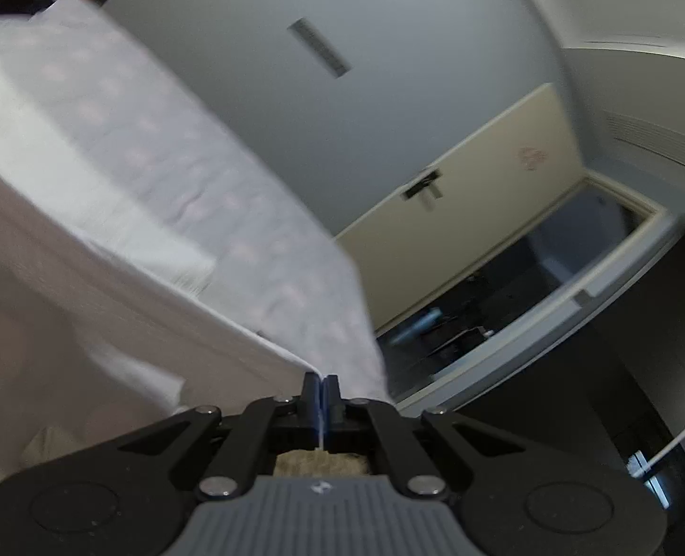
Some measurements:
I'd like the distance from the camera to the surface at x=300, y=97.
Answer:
roughly 175cm
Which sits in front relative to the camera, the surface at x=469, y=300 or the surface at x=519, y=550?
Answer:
the surface at x=519, y=550
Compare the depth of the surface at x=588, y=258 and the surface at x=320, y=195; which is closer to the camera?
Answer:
the surface at x=320, y=195
